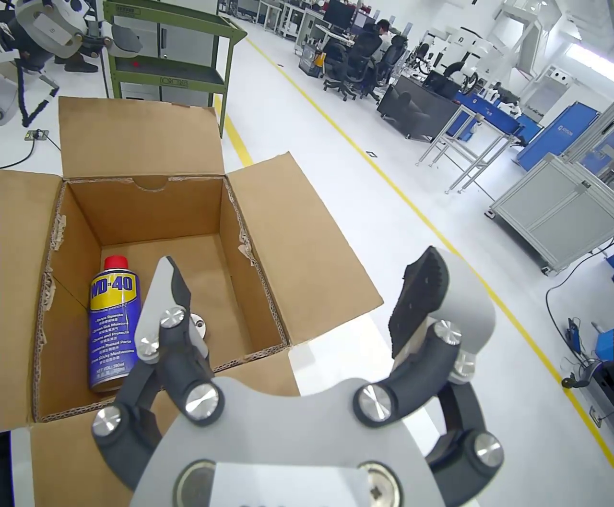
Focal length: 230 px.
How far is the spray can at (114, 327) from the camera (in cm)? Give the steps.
Actual span: about 20.2 cm
Edge pixels: (113, 389), (116, 255)
Span in pixels = sqrt((116 - 113)^2 + (389 - 255)^2) = 134 px
Distance from the camera = focal length * actual span / span in pixels = 230 * 20.2 / 134 = 34.7 cm
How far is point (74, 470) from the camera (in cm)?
15.7
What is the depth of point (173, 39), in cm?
137.1
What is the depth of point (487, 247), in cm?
215.0
